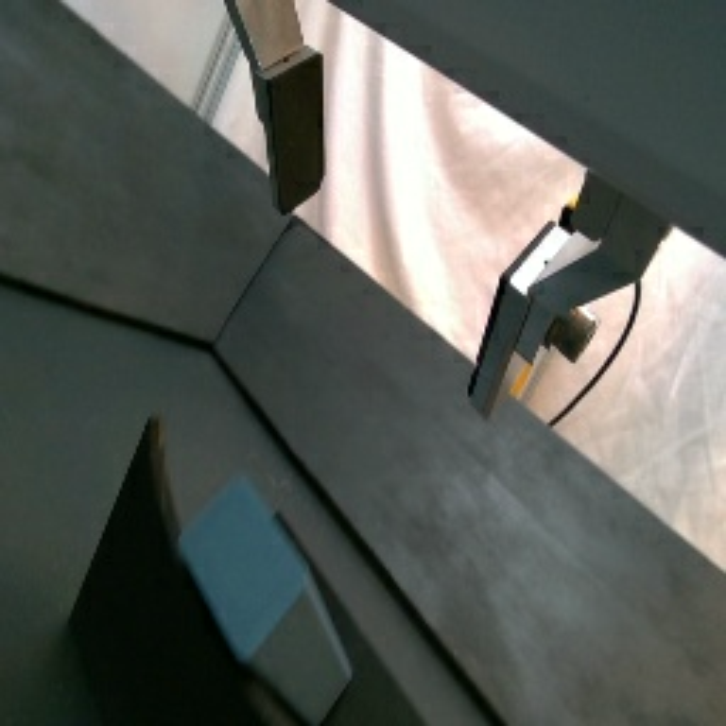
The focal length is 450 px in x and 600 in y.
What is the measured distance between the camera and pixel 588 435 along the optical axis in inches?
19.63

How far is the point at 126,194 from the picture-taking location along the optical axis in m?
0.424

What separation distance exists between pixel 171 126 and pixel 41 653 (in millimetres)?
426

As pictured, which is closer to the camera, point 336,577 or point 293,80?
point 293,80

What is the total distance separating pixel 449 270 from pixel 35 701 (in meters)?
0.566

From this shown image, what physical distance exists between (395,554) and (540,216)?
41.4cm

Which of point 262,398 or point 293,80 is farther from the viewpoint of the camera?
point 262,398

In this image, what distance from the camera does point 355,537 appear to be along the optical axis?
0.371 m

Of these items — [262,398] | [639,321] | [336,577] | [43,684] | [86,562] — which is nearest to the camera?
[43,684]

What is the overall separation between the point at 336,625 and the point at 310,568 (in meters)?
0.027

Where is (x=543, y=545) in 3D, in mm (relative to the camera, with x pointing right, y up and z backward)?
(154, -110, -360)

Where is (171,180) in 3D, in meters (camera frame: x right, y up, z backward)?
(-0.195, 0.149, -0.471)

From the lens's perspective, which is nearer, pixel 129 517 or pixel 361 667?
pixel 129 517

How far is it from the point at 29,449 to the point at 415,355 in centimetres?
34.5

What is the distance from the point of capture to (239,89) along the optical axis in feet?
3.016

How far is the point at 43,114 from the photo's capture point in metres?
0.370

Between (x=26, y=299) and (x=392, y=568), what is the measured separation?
0.330 m

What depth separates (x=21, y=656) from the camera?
0.523ft

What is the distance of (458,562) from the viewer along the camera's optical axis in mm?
353

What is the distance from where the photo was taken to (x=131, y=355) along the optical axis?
0.382 metres

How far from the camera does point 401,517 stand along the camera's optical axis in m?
0.375

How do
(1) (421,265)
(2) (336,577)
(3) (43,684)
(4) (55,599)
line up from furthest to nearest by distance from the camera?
1. (1) (421,265)
2. (2) (336,577)
3. (4) (55,599)
4. (3) (43,684)

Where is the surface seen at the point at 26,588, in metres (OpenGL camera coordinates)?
(-0.133, -0.068, -0.178)
